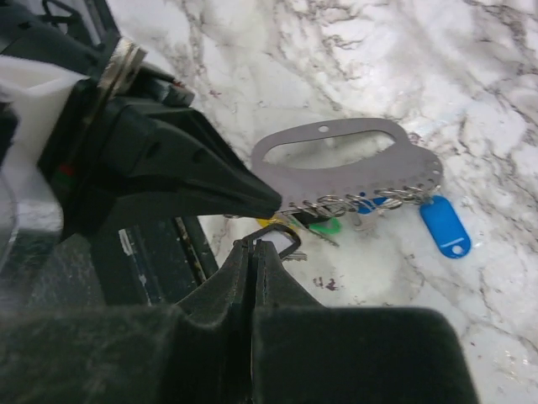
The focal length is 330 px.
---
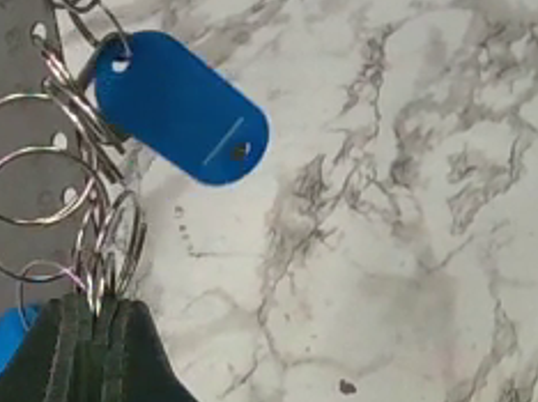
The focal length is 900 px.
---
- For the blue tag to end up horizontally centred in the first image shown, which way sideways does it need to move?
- Left.
